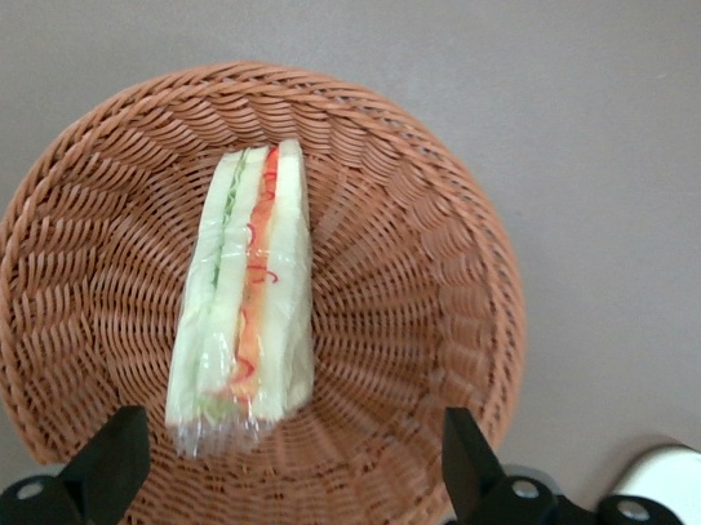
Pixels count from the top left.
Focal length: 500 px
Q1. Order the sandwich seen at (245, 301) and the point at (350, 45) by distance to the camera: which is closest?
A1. the sandwich seen at (245, 301)

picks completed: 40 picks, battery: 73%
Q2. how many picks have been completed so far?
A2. 40 picks have been completed.

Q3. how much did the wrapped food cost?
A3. the photo doesn't show a price, so i can't tell.

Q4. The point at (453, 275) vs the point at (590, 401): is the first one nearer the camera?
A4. yes

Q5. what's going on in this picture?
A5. a plastic-wrapped sandwich is lying in a round brown woven basket on a plain grey surface, with the dark fingers of a gripper at the bottom edge.

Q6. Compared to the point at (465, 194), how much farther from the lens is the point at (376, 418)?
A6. 7.0 centimeters

